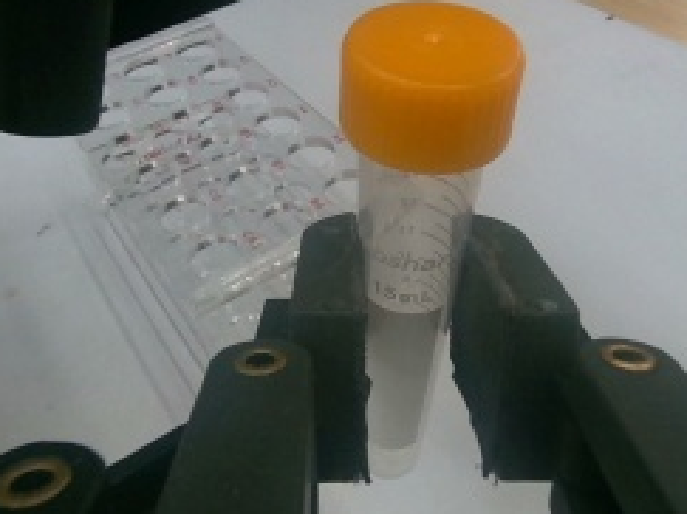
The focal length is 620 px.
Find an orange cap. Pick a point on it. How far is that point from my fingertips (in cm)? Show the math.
Where the fingertips would meet: at (412, 309), depth ≈ 11.2 cm
Orange cap: at (433, 55), depth ≈ 6.0 cm
Ahead = object depth − fingertip depth = 6.0 − 11.2 = -5.2 cm
Right of the fingertips ≈ -0.2 cm
Down from the fingertips ≈ -2.8 cm
Distance = √(ahead² + right² + down²) = √((-5.2)² + (-0.2)² + (-2.8)²) = 5.9 cm
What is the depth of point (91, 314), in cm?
26.1
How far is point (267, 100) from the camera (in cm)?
23.6
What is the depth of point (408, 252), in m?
0.077
